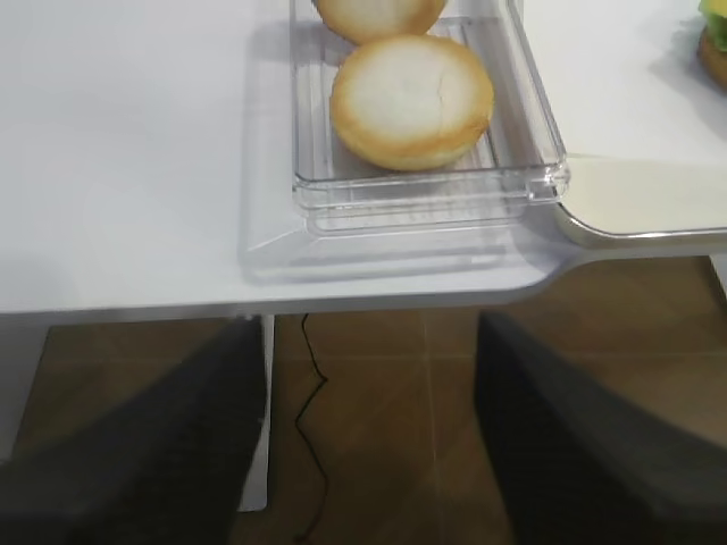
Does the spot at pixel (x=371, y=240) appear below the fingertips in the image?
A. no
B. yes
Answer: A
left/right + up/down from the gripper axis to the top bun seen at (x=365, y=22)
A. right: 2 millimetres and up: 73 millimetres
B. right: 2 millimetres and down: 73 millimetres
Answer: A
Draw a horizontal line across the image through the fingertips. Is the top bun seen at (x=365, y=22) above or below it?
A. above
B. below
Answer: A
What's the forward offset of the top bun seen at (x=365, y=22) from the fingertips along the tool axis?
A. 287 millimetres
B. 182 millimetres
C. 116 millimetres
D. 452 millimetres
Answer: A
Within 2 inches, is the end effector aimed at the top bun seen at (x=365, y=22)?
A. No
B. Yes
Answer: A
